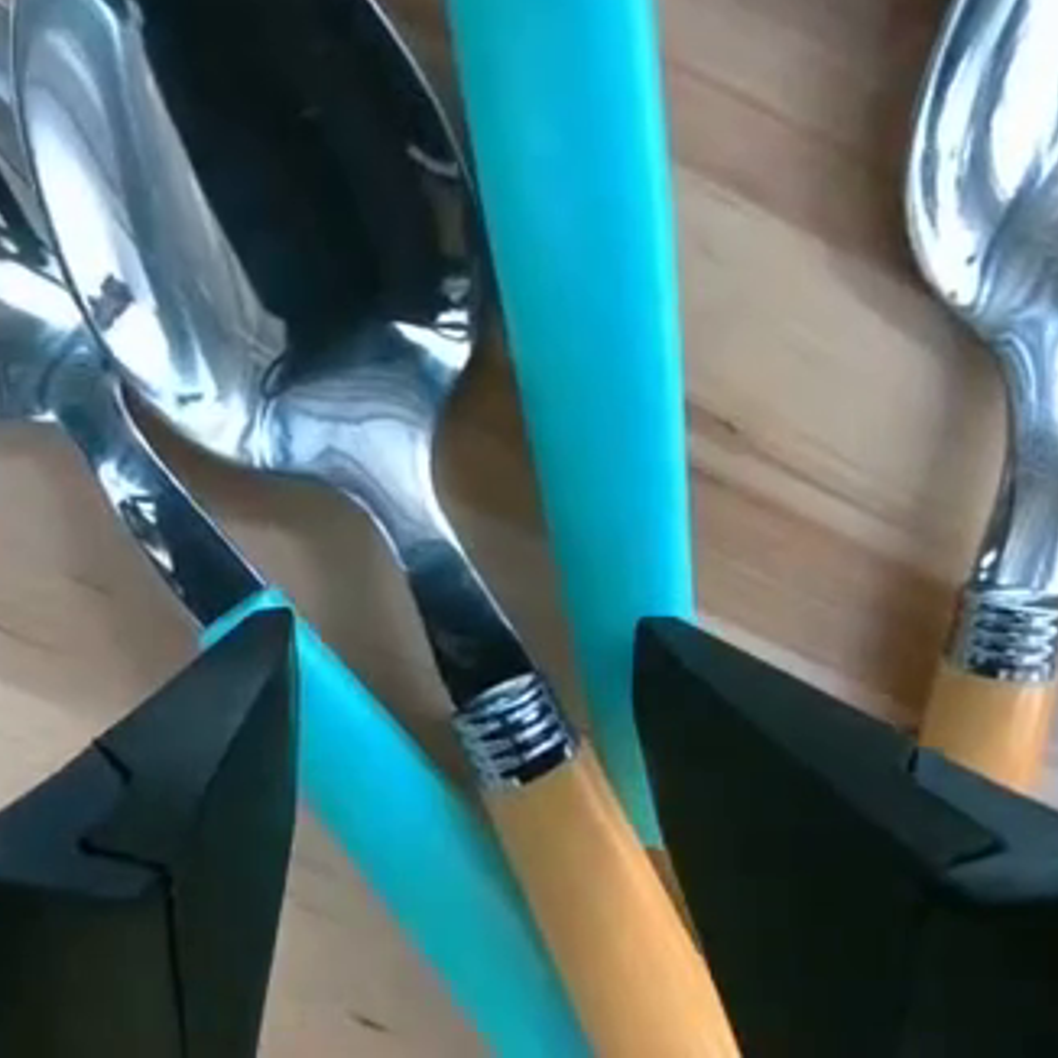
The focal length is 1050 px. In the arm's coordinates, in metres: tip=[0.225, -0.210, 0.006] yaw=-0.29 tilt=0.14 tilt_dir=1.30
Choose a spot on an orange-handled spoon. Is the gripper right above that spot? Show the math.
Orange-handled spoon: pixel (306, 378)
Where the gripper would land: (493, 640)
Offset right in the image ≈ -0.020 m
Offset up in the image ≈ 0.028 m
Image right, in the arm's axes = (cos(yaw), sin(yaw)) = (cos(-0.29), sin(-0.29)) = (0.958, -0.286)
Image up, in the arm's axes = (-sin(yaw), cos(yaw)) = (0.286, 0.958)
Move = offset right × image right + offset up × image up = -0.020 × (0.958, -0.286) + 0.028 × (0.286, 0.958) = (-0.011, 0.033) m
New position = tip + move = (0.225, -0.210) + (-0.011, 0.033) = (0.214, -0.177) m
Distance to move = √((-0.011)² + 0.033²) = 0.035 m
Lined up (within 0.02 m)? 0.035 ≥ 0.02, so no
